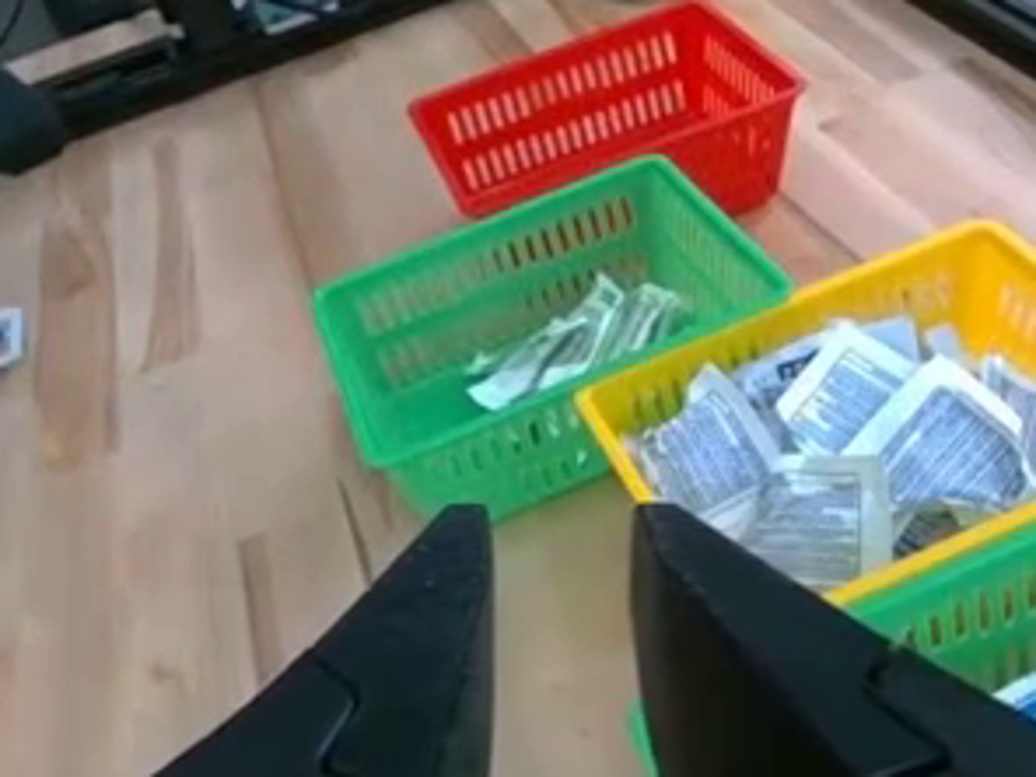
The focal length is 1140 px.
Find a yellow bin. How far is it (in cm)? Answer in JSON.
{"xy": [967, 278], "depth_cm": 38.0}
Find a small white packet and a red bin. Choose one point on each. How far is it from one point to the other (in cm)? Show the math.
Small white packet: pixel (946, 428), depth ≈ 31.9 cm
Red bin: pixel (666, 85), depth ≈ 56.0 cm
Difference across the image ≈ 16.2 cm
Depth difference = 56.0 − 31.9 = 24.1 cm
Total distance = √(difference across the image² + depth difference²) = √(16.2² + 24.1²) = 29.0 cm
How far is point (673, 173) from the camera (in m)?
0.439
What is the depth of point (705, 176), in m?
0.487
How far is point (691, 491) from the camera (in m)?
0.347
